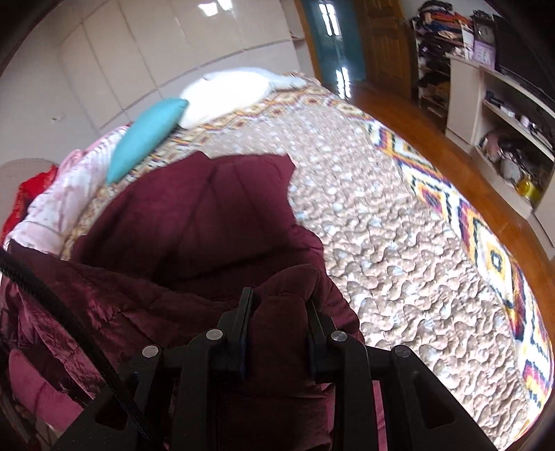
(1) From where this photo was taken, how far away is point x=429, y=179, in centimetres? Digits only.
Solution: 25.1
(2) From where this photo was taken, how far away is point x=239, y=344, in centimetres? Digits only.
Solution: 7.6
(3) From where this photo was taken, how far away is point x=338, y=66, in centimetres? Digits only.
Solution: 204.6
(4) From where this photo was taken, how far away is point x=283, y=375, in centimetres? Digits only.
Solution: 7.1
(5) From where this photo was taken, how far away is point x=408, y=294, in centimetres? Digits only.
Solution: 17.1
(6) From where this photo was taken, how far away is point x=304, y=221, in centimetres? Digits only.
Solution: 26.3
